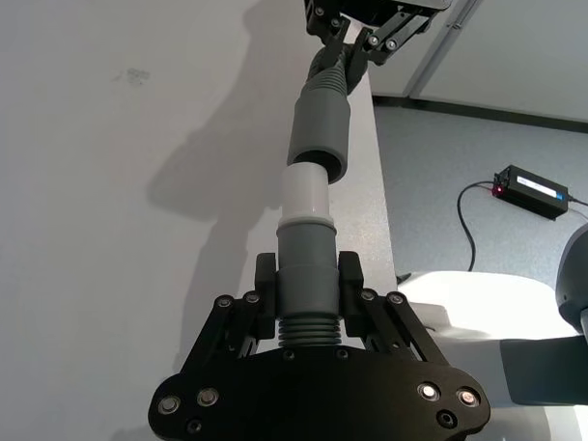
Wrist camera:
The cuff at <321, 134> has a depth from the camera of 7.0 inches.
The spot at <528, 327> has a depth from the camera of 31.5 inches.
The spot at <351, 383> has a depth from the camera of 4.0 inches.
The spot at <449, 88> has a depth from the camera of 48.0 inches.
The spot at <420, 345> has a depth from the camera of 4.9 inches.
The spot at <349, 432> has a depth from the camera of 3.5 inches.
